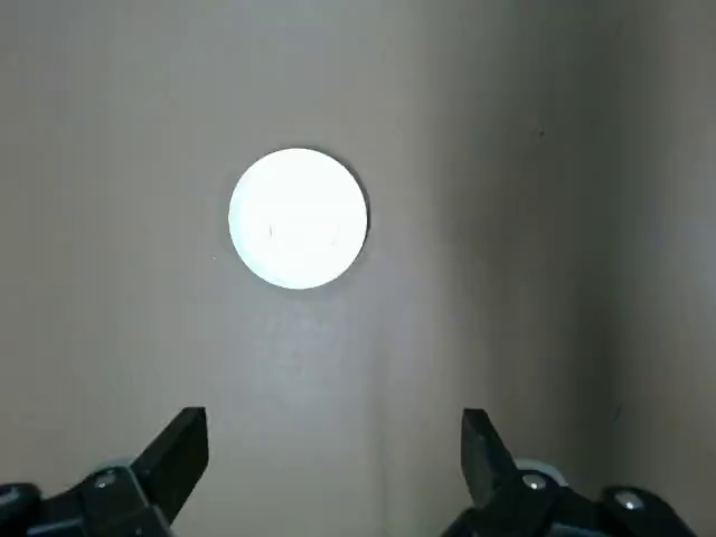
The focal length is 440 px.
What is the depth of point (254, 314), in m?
0.613
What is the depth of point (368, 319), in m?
0.606
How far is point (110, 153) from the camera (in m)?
0.597
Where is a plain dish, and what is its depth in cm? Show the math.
Position in the image: (299, 219)
Opposite edges: (298, 148), (298, 289)
Apparent size = 289 - 148 = 141 px
True size ≈ 18.8 cm
Depth = focal length × true size / apparent size = 440 × 18.8 / 141 = 58.7 cm
